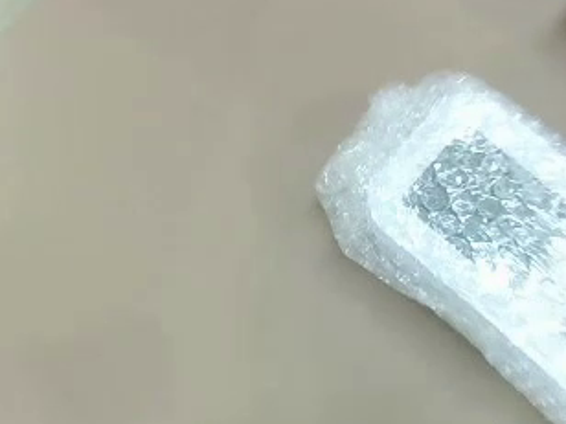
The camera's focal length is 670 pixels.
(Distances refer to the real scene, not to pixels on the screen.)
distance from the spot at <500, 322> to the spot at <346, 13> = 6.9 in
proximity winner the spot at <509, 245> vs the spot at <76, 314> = The spot at <509, 245>
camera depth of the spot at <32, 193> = 13.2 in
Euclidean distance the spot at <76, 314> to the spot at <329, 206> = 5.5 in
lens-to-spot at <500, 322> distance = 9.0 in
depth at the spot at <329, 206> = 10.8 in
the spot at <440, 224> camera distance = 9.5 in
